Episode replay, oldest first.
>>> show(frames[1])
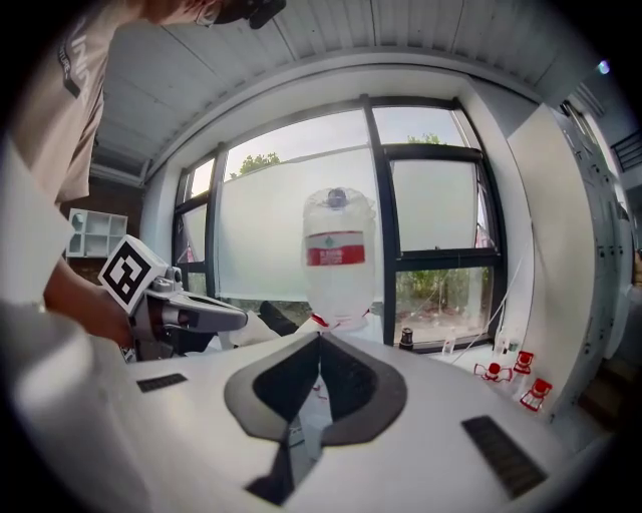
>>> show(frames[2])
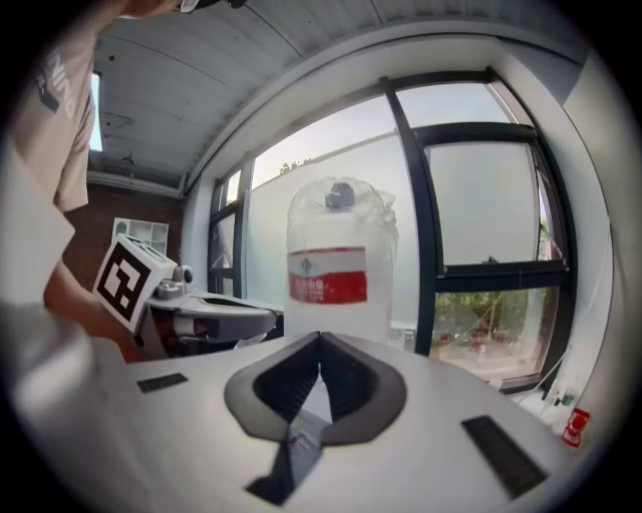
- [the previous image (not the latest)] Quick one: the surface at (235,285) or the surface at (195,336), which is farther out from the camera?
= surface at (235,285)
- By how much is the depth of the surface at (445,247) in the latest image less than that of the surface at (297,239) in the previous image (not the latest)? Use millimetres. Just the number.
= 548
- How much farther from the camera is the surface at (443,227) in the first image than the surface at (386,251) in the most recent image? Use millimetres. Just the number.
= 628
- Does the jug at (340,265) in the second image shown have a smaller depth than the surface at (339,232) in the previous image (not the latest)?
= yes
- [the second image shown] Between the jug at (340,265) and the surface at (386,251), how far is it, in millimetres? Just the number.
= 106
